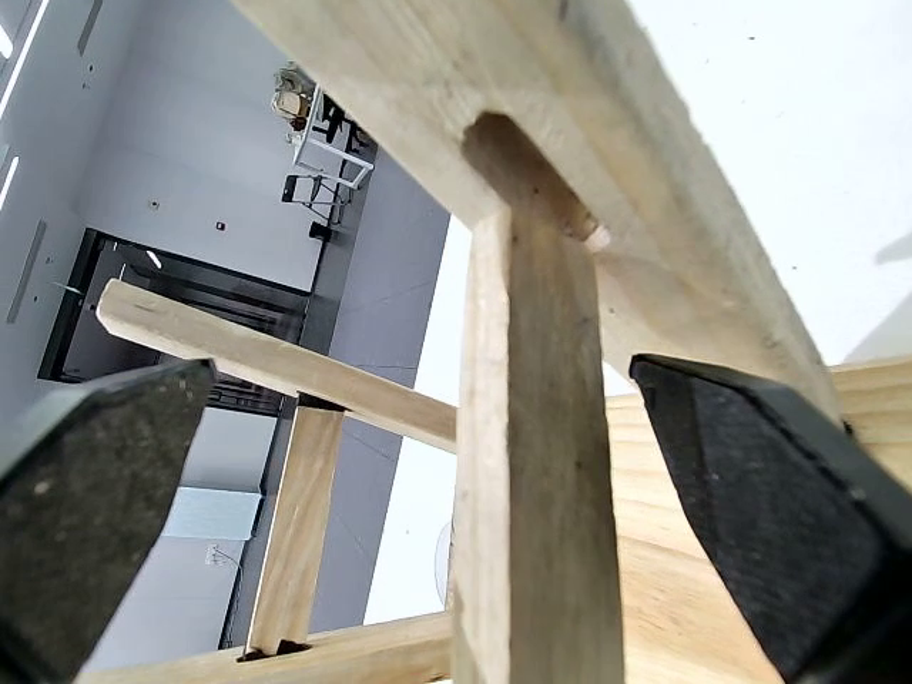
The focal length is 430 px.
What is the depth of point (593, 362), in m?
0.077
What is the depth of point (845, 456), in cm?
5.8
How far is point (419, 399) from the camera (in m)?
0.196
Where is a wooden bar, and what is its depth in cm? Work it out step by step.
Pixel: (282, 606)
Endpoints: (273, 526), (323, 536)
Span in the image = √((323 − 273)² + (536 − 526)²) = 51 px
Actual span ≈ 2.2 cm
Depth = focal length × actual span / span in the image = 430 × 2.2 / 51 = 18.5 cm
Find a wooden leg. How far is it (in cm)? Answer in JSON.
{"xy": [536, 602], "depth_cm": 6.2}
